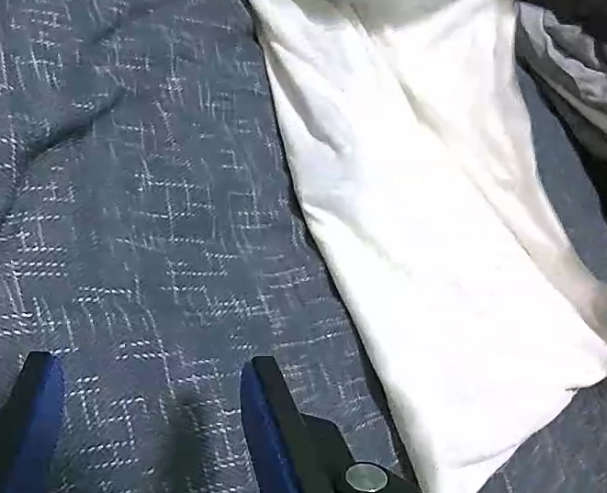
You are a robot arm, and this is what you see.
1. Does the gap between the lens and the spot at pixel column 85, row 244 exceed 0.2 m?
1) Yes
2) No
2)
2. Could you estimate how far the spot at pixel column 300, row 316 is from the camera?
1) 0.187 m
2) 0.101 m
1)
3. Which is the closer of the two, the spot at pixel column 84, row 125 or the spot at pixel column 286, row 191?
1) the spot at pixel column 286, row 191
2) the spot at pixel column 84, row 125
2)
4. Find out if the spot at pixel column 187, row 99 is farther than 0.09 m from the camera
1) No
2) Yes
2)
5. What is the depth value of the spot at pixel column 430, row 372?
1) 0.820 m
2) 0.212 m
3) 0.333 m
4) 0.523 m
2)
